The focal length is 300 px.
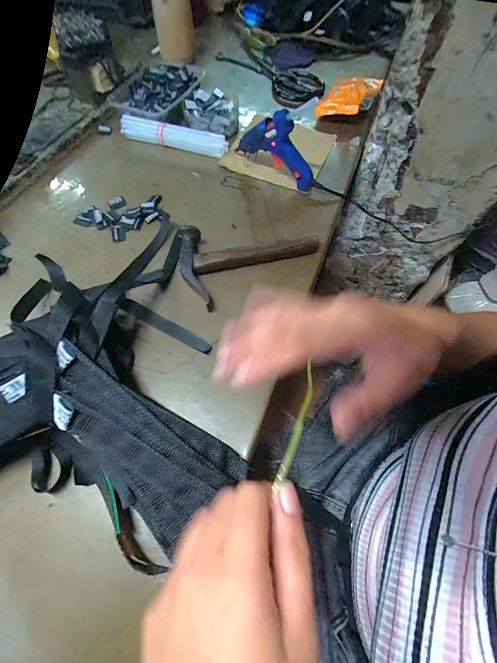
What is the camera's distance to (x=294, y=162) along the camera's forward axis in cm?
44.6

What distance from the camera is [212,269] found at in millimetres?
389

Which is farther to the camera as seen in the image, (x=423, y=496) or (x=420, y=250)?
(x=420, y=250)

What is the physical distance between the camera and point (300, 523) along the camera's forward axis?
15.2 centimetres

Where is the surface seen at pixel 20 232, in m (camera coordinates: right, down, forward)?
(-0.339, -0.146, 0.441)

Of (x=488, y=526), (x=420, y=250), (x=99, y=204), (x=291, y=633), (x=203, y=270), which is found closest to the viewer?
(x=291, y=633)

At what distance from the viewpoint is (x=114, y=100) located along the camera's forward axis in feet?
1.752

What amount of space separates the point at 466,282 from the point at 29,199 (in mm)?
816

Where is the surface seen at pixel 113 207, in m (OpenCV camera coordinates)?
(-0.206, -0.189, 0.454)

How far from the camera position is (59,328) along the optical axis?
27.7cm

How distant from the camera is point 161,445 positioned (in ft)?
0.813

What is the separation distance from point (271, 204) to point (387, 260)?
28.0 cm

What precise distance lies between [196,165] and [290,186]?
163 mm

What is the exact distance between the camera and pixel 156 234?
0.418 meters

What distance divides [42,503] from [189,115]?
23.82 inches

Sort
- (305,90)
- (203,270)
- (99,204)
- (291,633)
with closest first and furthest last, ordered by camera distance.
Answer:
1. (291,633)
2. (203,270)
3. (99,204)
4. (305,90)

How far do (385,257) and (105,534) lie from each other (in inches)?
23.82

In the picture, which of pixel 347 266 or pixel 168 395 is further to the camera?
pixel 347 266

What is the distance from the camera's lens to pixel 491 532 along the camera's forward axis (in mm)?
165

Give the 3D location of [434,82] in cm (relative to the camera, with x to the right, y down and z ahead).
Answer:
(21.0, -28.1, 33.5)

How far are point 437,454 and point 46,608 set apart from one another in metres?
0.341

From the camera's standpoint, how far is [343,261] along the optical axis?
641 millimetres
